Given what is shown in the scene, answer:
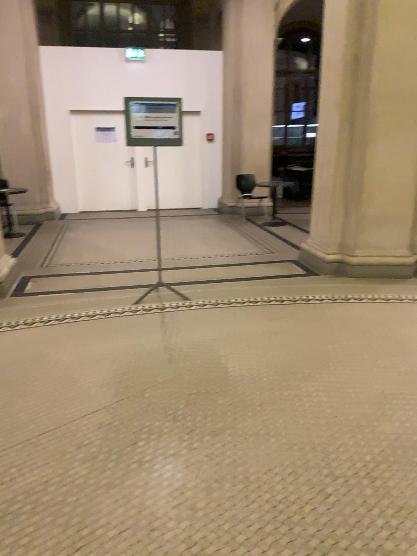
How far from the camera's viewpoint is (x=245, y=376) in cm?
298

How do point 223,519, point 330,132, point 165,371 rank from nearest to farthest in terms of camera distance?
point 223,519 → point 165,371 → point 330,132

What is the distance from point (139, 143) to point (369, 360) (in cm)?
259

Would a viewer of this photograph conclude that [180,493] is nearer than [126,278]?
Yes

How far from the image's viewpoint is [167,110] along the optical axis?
4039 mm

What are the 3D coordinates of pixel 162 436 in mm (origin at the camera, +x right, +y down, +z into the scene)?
(-232, 853, 2375)

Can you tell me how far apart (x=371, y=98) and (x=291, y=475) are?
12.6ft

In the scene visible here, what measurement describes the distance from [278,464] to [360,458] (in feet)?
1.32

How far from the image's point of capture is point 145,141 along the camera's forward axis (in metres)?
4.04

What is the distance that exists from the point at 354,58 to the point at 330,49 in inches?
10.0

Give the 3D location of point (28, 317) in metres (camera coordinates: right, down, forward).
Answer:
(-1.55, 0.39, 3.96)

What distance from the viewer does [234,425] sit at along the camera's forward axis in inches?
97.0

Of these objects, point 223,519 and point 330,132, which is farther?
point 330,132

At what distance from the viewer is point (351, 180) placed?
192 inches

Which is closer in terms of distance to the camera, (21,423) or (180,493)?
(180,493)

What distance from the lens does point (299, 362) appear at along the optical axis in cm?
314

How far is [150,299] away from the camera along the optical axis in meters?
4.36

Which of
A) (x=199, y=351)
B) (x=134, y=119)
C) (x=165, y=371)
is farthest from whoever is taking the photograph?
(x=134, y=119)

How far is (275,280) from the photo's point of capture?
4.88 m

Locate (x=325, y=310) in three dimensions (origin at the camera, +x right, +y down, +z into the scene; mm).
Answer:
(1053, 345, 4086)

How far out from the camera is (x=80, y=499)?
196cm

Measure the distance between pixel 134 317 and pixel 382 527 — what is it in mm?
2604

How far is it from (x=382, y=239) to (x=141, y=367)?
10.2ft
